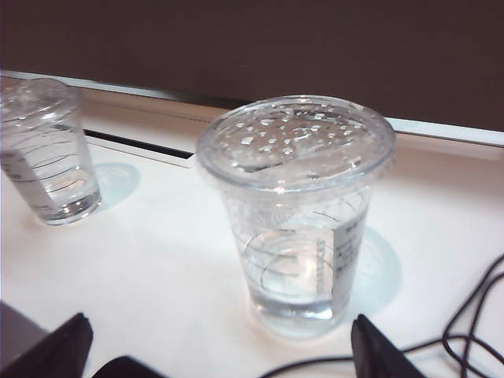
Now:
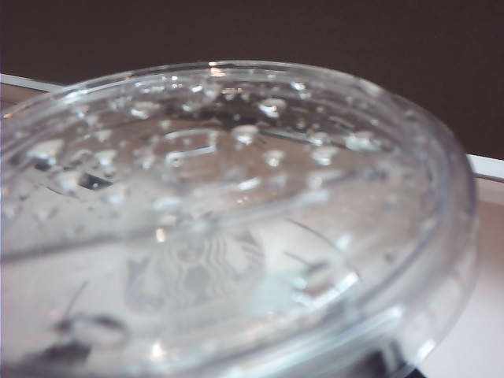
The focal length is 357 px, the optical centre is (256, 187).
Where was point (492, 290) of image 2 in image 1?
[444, 201]
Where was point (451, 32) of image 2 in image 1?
[420, 46]
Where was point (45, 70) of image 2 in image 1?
[116, 75]
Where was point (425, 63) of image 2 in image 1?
[405, 65]
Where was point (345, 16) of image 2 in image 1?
[352, 36]
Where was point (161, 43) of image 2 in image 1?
[218, 54]
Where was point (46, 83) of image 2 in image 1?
[116, 85]
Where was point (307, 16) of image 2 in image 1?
[326, 36]
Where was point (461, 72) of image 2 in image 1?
[428, 71]
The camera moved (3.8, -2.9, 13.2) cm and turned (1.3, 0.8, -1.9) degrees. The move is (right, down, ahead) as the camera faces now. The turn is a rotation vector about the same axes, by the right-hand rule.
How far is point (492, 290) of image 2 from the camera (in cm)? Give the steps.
Same point in image 1: (444, 201)
Lens distortion: small
Without the rotation = (444, 201) rotated by (-1.3, -0.8, 1.9) degrees = (437, 215)
Shift in y = 215 - 290 = -75 px
Pixels from centre = 215 - 187 = 28 px
Depth = (focal length * move down - pixels from centre * move ahead) / shift = (357 * (-2.9) - 28 * 13.2) / (-75) = (-1035.3 - 369.6) / (-75) = -1404.9 / (-75) = 18.7 cm
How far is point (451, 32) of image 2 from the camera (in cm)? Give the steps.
Same point in image 1: (420, 46)
Lens distortion: small
Without the rotation = (420, 46) rotated by (-1.3, -0.8, 1.9) degrees = (417, 61)
Shift in x = 417 - 451 = -34 px
Pixels from centre = 417 - 256 = 161 px
Depth = (focal length * move right - pixels from centre * move ahead) / shift = (357 * 3.8 - 161 * 13.2) / (-34) = (1356.6 - 2125.2) / (-34) = -768.6 / (-34) = 22.6 cm
